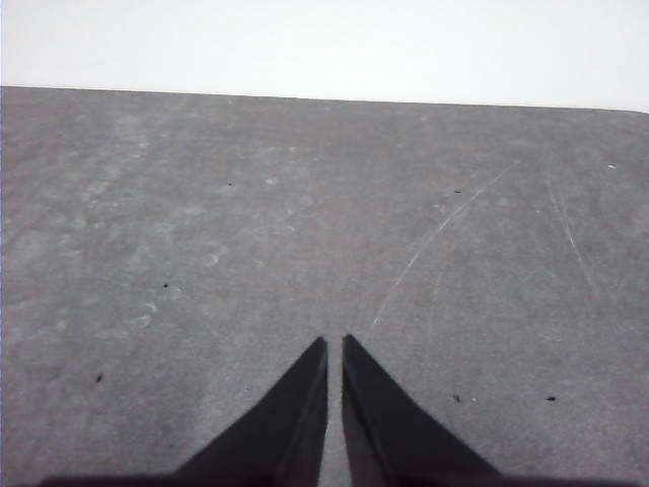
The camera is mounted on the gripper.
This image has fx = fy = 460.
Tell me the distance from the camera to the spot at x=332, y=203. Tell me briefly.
Roughly 0.427m.
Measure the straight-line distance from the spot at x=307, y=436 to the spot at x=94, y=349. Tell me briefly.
Roughly 0.228m in a straight line.
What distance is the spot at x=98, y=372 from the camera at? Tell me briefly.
0.257m.
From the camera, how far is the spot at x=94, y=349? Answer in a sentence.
It's roughly 0.270m from the lens.
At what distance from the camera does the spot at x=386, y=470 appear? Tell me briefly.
Close to 0.068m.
